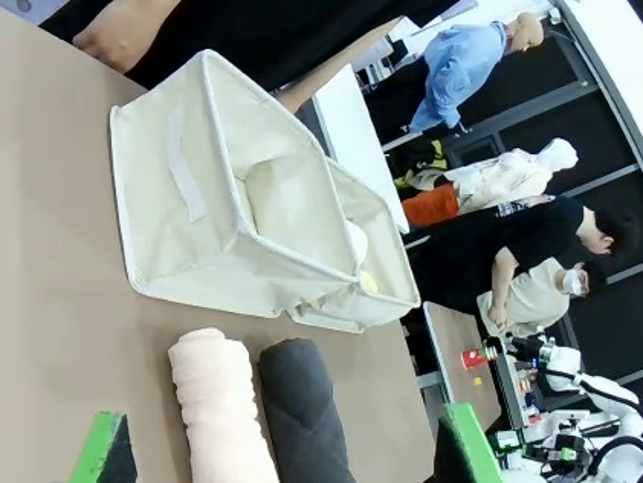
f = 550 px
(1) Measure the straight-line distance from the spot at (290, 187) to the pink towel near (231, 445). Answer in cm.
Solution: 39.1cm.
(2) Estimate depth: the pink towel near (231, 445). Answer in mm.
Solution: 447mm.
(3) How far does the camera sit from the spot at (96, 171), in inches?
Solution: 20.0in.
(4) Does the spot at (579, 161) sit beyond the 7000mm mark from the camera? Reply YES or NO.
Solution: NO.
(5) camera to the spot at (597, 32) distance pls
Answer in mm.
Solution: 3806mm.
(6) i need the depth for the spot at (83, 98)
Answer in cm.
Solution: 52.6cm.
